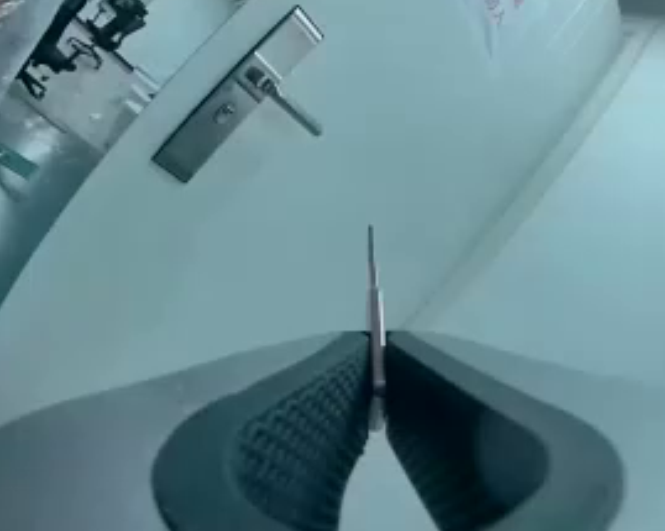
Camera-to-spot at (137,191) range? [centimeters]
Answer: 58.1 cm
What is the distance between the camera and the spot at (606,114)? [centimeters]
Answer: 92.5 cm
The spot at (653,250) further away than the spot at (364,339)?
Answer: yes
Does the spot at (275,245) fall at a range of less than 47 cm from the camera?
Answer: no
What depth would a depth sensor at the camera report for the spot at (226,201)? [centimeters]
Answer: 66.0 cm
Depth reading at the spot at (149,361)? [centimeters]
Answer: 80.3 cm
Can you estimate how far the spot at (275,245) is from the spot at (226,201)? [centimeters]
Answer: 14.9 cm
